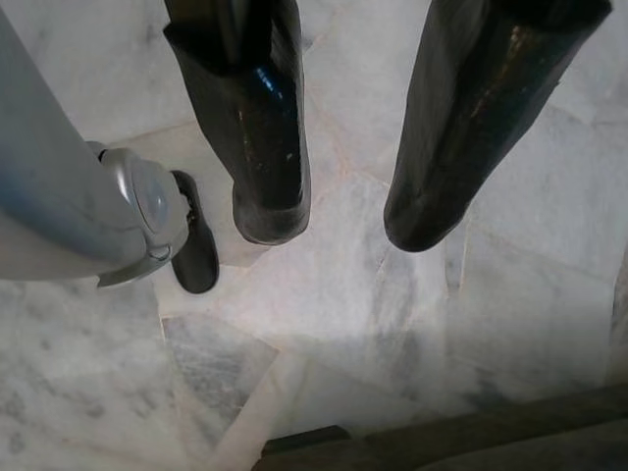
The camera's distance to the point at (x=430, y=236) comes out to 90 mm.
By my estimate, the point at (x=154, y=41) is 604 mm from the camera.
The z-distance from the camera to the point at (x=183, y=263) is 575 mm.
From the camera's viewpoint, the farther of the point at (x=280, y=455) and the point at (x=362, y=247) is the point at (x=362, y=247).
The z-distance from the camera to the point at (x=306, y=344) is 633 mm.
